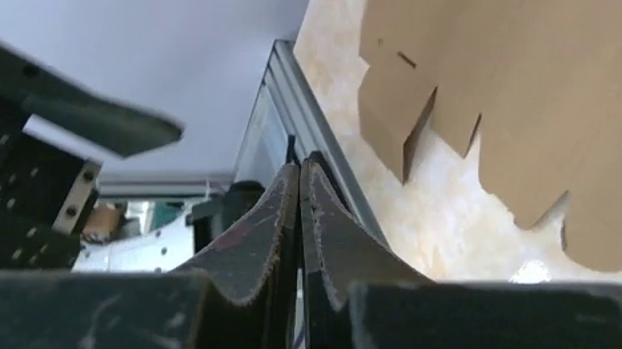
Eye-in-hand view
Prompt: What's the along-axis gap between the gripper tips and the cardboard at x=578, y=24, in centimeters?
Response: 14.9

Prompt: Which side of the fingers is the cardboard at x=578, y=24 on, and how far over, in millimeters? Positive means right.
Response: +159

